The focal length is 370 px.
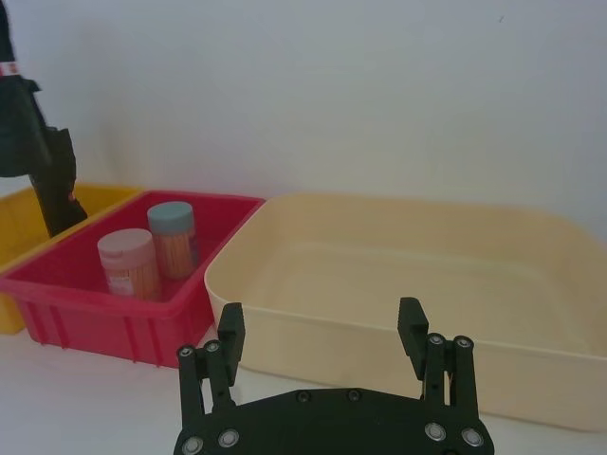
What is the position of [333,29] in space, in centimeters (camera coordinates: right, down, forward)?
(3.1, -22.3, 41.8)

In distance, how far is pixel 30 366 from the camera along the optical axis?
1.083 ft

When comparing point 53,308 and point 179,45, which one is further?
point 179,45

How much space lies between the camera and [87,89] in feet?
1.72

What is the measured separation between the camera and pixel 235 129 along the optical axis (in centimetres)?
50.4

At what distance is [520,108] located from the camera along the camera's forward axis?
40.3 centimetres

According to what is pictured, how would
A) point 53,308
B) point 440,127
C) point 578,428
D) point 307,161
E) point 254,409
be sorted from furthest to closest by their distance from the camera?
point 307,161, point 440,127, point 53,308, point 578,428, point 254,409

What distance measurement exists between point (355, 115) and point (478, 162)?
0.16m

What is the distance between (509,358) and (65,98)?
625mm

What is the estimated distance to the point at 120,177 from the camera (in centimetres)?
57.4

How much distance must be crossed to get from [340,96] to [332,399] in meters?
0.40

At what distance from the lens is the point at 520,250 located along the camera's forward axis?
1.453 feet

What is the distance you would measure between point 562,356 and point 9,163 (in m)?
0.48

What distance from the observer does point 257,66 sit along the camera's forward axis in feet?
1.51

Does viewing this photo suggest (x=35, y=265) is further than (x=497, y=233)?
No

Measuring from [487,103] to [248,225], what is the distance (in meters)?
0.30

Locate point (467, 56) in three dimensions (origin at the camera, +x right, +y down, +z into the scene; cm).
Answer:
(17.2, -18.3, 39.4)

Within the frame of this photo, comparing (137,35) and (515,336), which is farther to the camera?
(137,35)

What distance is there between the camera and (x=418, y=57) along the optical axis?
40.8 centimetres

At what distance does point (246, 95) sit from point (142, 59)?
149 millimetres

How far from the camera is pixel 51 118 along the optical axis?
0.55 m

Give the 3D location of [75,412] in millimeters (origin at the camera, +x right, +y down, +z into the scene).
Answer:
(-183, 148, 294)

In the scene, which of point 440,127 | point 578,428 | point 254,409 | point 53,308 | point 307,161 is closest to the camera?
point 254,409
